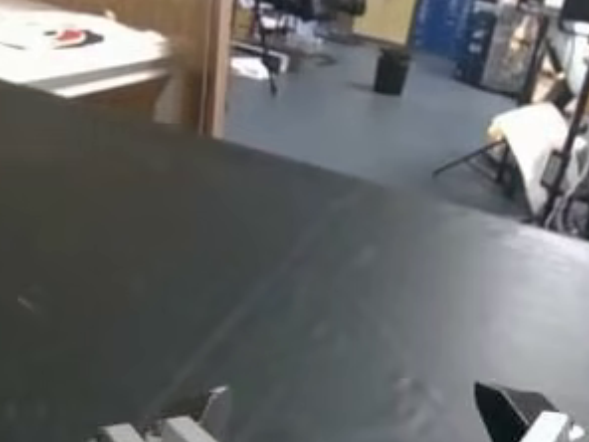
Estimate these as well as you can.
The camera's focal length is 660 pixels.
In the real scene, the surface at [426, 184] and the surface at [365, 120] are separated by 1.18 meters, point to point.
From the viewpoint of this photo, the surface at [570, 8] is 2.10 meters away.
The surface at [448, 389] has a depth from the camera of 0.37 meters.
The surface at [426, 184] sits 3.32 meters from the camera.
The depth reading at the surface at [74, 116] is 0.71 meters.
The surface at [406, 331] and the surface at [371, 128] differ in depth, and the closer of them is the surface at [406, 331].
